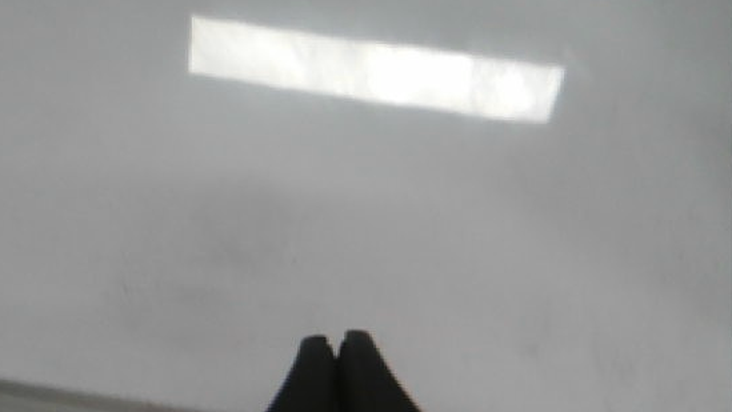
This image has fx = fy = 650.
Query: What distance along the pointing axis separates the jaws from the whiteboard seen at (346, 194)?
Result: 8.0 cm
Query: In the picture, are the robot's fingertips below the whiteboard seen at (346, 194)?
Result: yes
